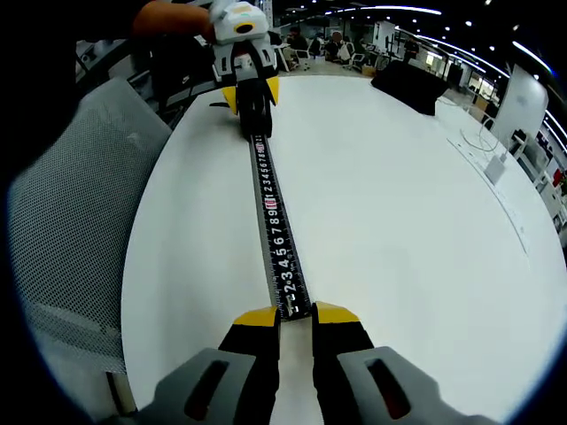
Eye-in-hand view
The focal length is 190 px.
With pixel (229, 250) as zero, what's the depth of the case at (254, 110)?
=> 0.060 m.
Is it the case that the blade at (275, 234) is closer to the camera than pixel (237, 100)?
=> Yes.
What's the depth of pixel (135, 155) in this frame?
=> 0.226 m.
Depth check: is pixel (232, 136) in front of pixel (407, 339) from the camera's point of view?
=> No.
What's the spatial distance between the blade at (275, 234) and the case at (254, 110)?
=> 0.173 m.
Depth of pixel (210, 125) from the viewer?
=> 0.304 m.
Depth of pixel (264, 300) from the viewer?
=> 0.134 m.
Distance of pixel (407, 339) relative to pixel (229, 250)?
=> 0.172 m.
